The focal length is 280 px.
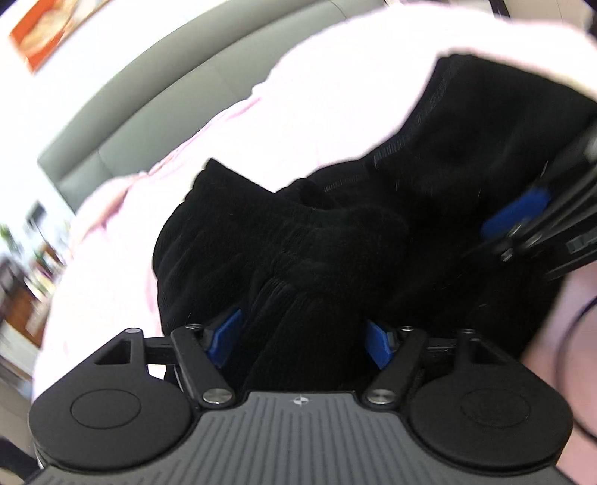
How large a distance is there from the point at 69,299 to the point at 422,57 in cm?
105.7

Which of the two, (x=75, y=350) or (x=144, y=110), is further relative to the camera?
(x=144, y=110)

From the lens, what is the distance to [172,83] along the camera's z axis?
3.210ft

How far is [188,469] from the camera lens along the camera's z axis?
1.39 inches

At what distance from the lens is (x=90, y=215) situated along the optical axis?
2.560 feet

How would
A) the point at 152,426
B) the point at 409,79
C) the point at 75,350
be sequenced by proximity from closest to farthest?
1. the point at 152,426
2. the point at 75,350
3. the point at 409,79

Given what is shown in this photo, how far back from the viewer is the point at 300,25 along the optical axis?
954mm

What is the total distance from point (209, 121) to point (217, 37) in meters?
0.455

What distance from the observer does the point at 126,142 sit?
102.2cm

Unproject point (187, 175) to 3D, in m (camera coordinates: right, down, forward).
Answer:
(-0.311, -0.195, 0.688)

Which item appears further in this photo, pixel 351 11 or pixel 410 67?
pixel 351 11

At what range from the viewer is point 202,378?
0.217 feet

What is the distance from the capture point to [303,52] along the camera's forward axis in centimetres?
86.7

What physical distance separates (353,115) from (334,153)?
0.130 metres

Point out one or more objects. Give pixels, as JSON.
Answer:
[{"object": "pants", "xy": [298, 231]}]

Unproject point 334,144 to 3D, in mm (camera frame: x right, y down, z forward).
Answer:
(57, -175, 450)

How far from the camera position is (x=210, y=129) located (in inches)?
35.70

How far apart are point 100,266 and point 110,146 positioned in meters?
0.778
